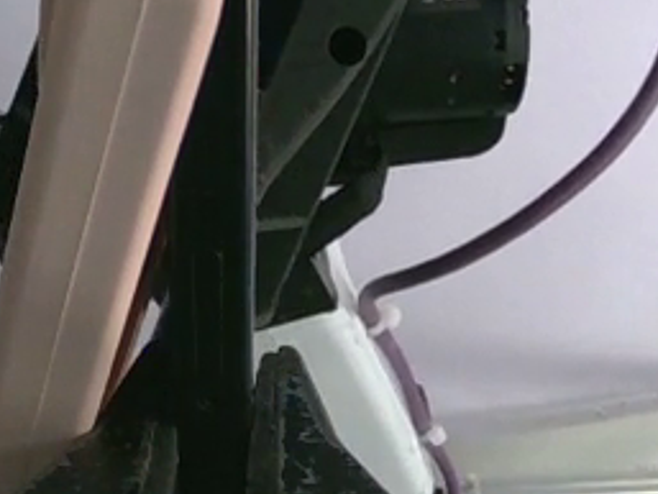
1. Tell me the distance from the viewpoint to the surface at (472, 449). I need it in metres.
About 0.999 metres.
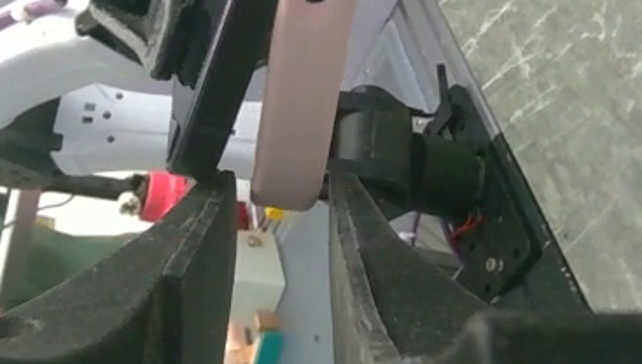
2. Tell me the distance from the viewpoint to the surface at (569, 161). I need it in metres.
About 0.538 metres.
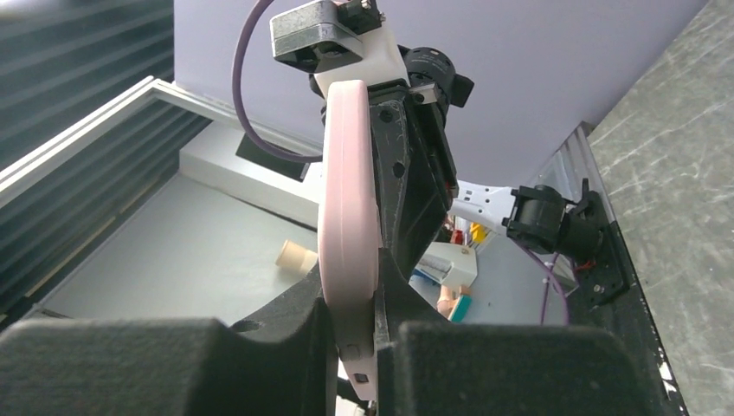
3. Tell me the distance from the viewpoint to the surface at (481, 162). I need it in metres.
About 0.857 metres.
